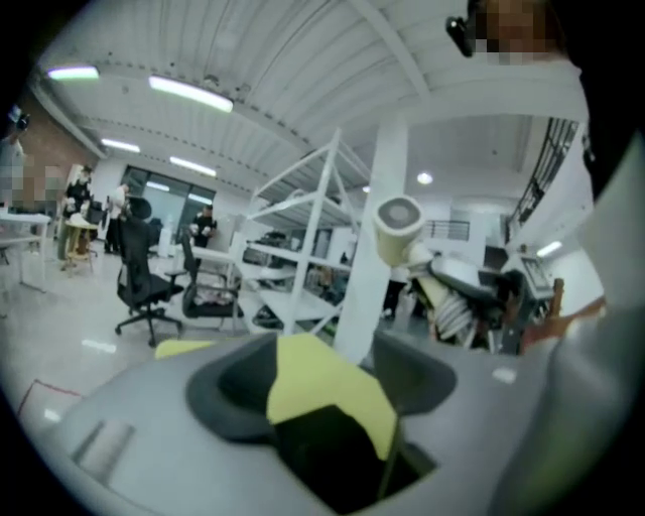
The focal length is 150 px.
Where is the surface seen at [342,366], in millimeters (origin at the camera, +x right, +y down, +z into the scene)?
(67, 396, 487)

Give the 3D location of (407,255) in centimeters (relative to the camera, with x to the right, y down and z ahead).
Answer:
(12.2, -0.5, 20.4)

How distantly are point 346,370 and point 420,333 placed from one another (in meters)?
2.317

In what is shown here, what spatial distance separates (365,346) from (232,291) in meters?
1.146

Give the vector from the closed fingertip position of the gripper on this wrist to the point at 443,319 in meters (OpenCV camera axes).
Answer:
(0.135, 0.020, 0.036)

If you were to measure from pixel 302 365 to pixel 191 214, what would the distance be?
587.5 cm

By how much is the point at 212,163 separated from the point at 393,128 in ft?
14.227

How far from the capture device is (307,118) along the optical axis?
1.662 m

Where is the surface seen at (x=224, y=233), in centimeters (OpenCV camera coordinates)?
(-325.4, -83.8, 441.5)

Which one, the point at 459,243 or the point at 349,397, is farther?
the point at 459,243

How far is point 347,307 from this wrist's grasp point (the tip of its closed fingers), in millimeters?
1101

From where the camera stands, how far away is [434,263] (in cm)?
15.4

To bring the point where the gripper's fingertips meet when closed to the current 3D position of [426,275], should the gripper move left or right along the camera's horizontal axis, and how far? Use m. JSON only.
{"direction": "right", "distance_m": 0.120}

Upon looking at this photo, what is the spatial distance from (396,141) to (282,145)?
7.105 feet

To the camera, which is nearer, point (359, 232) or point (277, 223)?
point (359, 232)

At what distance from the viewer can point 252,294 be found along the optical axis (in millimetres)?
2547

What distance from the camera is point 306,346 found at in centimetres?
58.0

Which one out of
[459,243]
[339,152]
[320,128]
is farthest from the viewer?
[459,243]

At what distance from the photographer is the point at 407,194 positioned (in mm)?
6092

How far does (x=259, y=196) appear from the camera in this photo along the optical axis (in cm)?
233.8

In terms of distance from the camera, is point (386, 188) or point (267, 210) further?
point (267, 210)

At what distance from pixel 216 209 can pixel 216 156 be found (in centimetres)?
197.7

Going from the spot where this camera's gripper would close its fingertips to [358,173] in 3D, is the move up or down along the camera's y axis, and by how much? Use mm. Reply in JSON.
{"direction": "up", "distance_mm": 827}

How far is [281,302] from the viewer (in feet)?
3.928

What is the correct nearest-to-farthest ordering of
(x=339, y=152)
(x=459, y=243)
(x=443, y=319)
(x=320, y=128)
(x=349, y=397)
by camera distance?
(x=443, y=319) < (x=349, y=397) < (x=339, y=152) < (x=320, y=128) < (x=459, y=243)

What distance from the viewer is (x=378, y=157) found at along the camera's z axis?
46.53 inches

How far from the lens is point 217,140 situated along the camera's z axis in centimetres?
225.6
